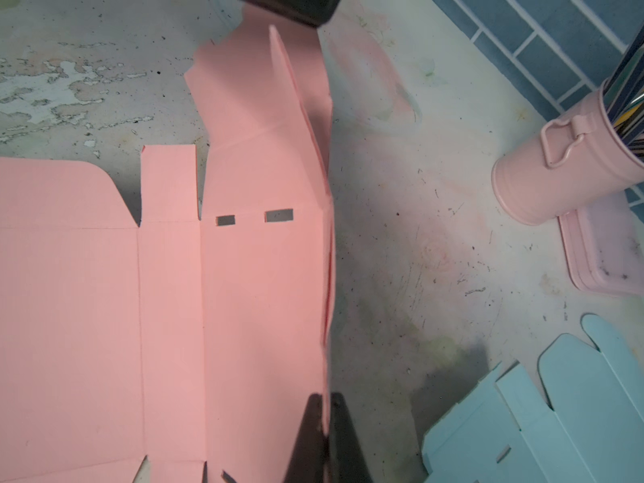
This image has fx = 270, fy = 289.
Query: Say the depth of the spot at pixel (51,212). In centimetres, please. Round it. Spell it out.
Result: sixteen centimetres
Query: Which one is deeper in the image, the spot at pixel (434,380) or the spot at pixel (635,332)?
Result: the spot at pixel (635,332)
Query: Give me the depth of the spot at pixel (391,93). In centimetres, please. Round it. Spell it out.
Result: thirty-five centimetres
Query: ok so the spot at pixel (480,307) and the spot at pixel (346,314), which one is further away from the camera in this shot
Result: the spot at pixel (480,307)
Query: Depth to the spot at pixel (9,365), please. In centimetres, please. Round it. Spell it out.
Result: fourteen centimetres
Query: What is the direct line distance between the spot at pixel (51,212) and the spot at pixel (434,380)? In centimetres, please. Round it. Spell it out.
Result: thirty-one centimetres
Query: Measure how far the spot at pixel (346,314) and the spot at pixel (480,307) are from each other. In centimetres, please. Round it. Spell it out.
Result: fifteen centimetres
